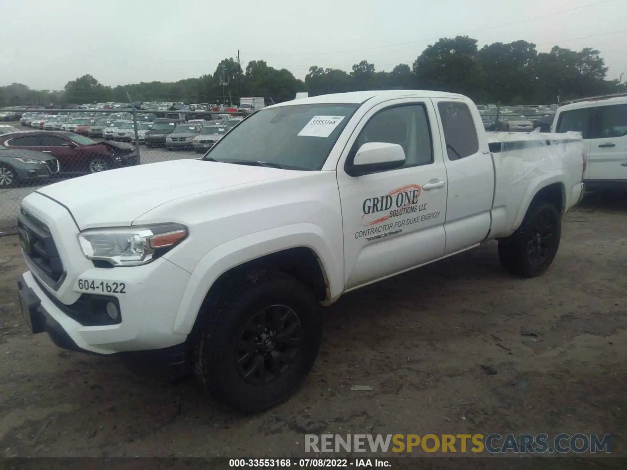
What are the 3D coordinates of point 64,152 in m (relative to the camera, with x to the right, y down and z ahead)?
(-6.78, -2.26, 13.34)

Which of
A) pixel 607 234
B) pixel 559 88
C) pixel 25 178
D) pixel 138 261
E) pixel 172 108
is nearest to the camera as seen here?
pixel 138 261

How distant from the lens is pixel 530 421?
284cm

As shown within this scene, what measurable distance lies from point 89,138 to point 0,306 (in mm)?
11227

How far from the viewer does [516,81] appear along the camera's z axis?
5578 centimetres

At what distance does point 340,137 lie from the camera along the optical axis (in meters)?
3.31

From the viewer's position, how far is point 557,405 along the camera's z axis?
3.00m

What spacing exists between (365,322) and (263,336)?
1554 mm

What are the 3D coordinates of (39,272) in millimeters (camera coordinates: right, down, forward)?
(-1608, 219, 2869)

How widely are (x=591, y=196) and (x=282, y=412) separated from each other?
9686 mm

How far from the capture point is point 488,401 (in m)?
3.04

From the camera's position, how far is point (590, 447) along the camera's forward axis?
2646 mm

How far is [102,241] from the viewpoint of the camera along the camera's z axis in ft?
8.02

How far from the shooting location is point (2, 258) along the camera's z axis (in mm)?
6039

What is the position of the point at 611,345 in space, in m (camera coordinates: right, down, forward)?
(2.28, 0.85, 3.75)

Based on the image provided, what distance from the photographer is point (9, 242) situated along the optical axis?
22.3 ft

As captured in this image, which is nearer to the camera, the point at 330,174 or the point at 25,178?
the point at 330,174

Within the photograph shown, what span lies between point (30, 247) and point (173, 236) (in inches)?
45.0

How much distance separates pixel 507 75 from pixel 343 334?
201 ft

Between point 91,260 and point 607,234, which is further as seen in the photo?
point 607,234

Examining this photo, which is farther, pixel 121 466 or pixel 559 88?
pixel 559 88

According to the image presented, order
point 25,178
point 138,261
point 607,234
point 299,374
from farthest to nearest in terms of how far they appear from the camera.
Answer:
point 25,178, point 607,234, point 299,374, point 138,261

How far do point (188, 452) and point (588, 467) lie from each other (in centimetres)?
208
